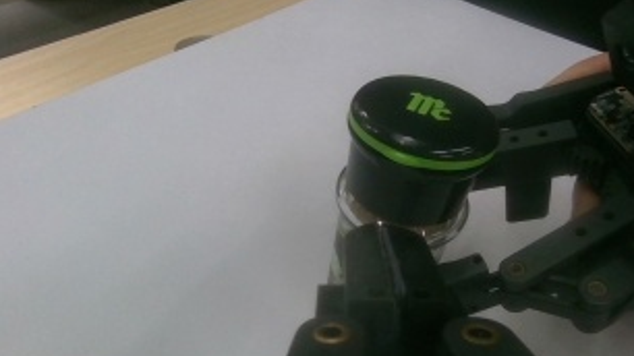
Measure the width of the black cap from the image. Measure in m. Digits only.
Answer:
0.036
